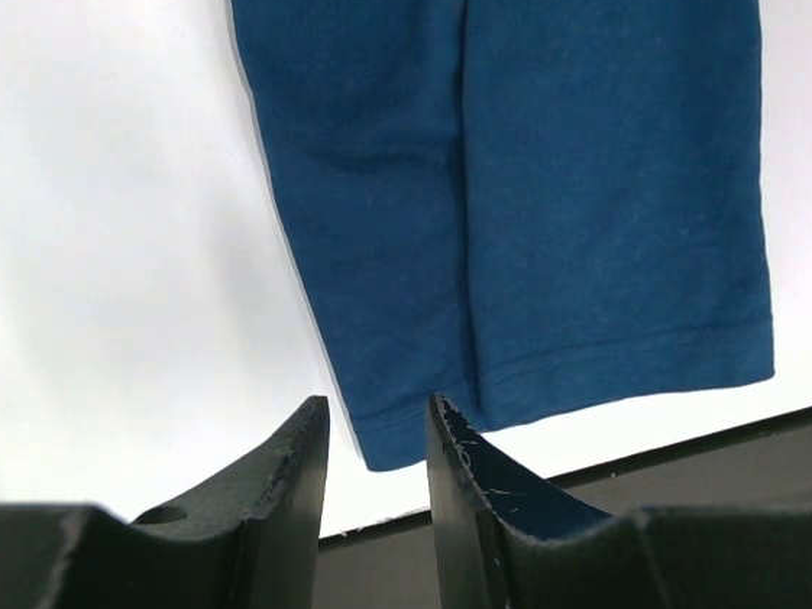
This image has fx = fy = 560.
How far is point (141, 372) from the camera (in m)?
0.22
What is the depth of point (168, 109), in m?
0.20
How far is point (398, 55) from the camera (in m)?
0.19
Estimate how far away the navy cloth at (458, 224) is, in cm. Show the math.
Physical size ~ 18.2 cm
Edge pixels: (285, 231), (759, 212)
Size in pixels = sqrt((759 - 285)**2 + (231 - 212)**2) = 474 px
Distance = focal length * physical size / size in pixels = 560 * 18.2 / 474 = 21.5 cm
